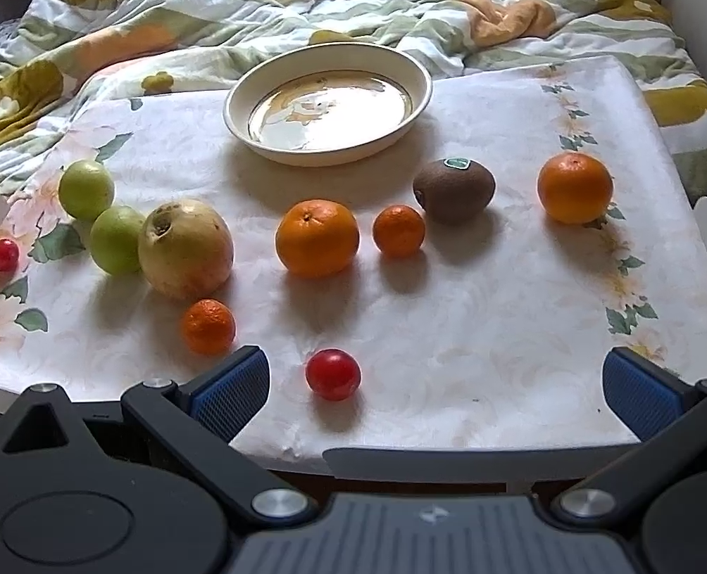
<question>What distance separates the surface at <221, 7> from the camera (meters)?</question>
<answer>Depth: 1.002 meters.</answer>
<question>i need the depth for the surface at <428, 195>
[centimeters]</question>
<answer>37.1 centimeters or so.</answer>
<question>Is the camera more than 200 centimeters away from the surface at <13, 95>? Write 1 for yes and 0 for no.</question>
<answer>0</answer>
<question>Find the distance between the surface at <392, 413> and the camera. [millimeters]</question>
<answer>About 302 millimeters.</answer>
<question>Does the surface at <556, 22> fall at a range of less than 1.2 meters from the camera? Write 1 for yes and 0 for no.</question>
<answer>1</answer>
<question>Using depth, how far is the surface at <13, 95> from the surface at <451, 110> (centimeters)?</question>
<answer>Estimated: 101.6 centimeters.</answer>
